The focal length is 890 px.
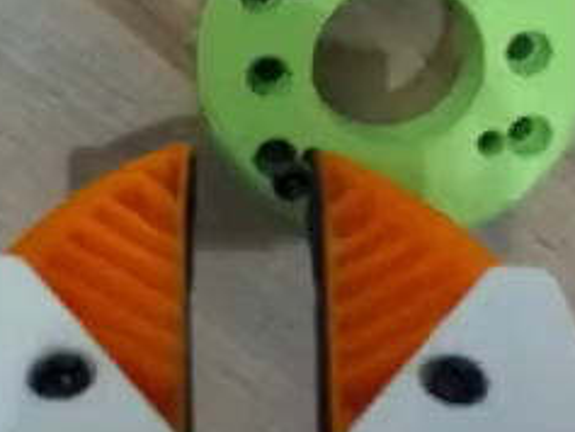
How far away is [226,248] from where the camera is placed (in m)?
0.233

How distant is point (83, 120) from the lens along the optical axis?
0.718 feet

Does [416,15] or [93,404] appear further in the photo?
[416,15]

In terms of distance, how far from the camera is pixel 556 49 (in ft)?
0.662

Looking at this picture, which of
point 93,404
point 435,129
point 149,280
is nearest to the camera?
point 93,404

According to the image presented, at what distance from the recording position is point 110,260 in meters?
0.163

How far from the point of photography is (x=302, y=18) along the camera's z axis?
0.196m

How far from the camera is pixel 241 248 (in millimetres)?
233

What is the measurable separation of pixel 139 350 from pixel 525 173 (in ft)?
0.351

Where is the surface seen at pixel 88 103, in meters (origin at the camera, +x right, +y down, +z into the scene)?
(-0.050, -0.028, 0.217)

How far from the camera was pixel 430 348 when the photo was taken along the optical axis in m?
0.144

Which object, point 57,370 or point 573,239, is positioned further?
point 573,239

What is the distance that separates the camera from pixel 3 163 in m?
0.221

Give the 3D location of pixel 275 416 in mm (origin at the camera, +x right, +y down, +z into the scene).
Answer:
(-4, 55, 251)

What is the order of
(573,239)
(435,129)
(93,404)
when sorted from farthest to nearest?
(573,239)
(435,129)
(93,404)

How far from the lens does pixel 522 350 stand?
142mm

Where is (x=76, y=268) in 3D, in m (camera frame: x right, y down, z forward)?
(-0.038, 0.009, 0.161)

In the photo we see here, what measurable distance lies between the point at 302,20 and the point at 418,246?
0.197 feet

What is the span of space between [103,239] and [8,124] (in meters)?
0.068

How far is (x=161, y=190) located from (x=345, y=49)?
6.8cm

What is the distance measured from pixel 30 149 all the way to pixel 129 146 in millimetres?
25

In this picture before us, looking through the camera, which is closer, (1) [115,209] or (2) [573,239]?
(1) [115,209]

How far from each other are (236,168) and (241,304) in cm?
4.2
